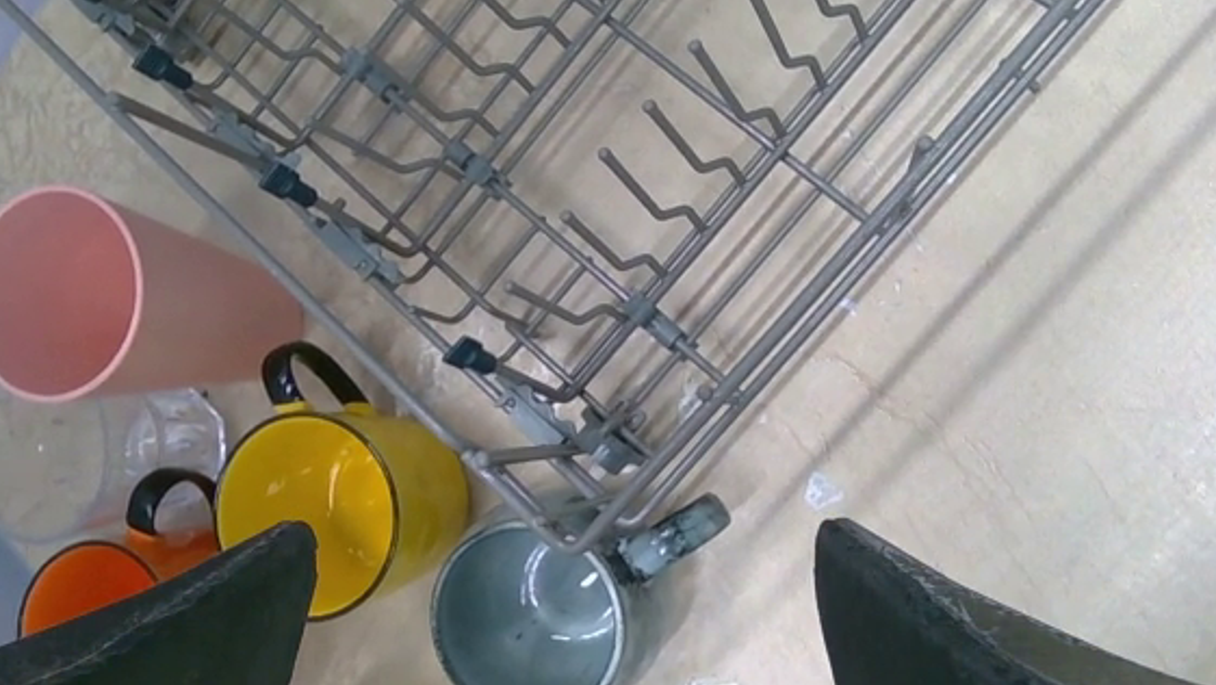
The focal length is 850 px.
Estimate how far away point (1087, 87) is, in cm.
36.2
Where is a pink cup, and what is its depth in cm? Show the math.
Location: (89, 298)
Edges: (95, 392), (164, 226)
Size in the image = sqrt((164 - 95)^2 + (392 - 226)^2) = 180 px
Actual size: about 7.4 cm
Distance from the camera = focal length * actual size / size in the image = 850 * 7.4 / 180 = 34.9 cm
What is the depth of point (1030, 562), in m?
0.365
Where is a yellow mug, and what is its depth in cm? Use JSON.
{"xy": [354, 486], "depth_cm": 43.5}
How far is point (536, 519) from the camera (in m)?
0.265
